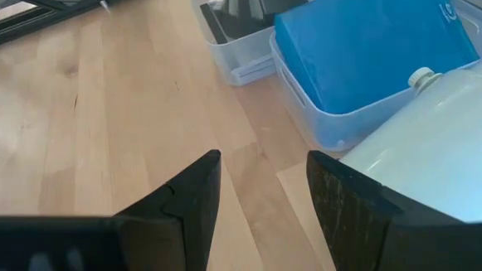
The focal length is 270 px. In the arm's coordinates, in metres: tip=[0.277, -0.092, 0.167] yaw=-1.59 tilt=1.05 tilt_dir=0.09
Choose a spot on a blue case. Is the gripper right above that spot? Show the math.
Blue case: pixel (379, 30)
Going straight down, the gripper lands at: (283, 259)
Gap right in the image ≈ 0.124 m
Gap up in the image ≈ 0.191 m
Image right, in the arm's axes = (cos(yaw), sin(yaw)) = (cos(-1.59), sin(-1.59)) = (-0.019, -1.000)
Image up, in the arm's axes = (-sin(yaw), cos(yaw)) = (1.000, -0.019)
Move = gap right × image right + gap up × image up = 0.124 × (-0.019, -1.000) + 0.191 × (1.000, -0.019) = (0.189, -0.128) m
New position = tip + move = (0.277, -0.092) + (0.189, -0.128) = (0.466, -0.220) m
Distance to move = √(0.189² + (-0.128)²) = 0.228 m
Lined up (within 0.02 m)? 0.228 ≥ 0.02, so no
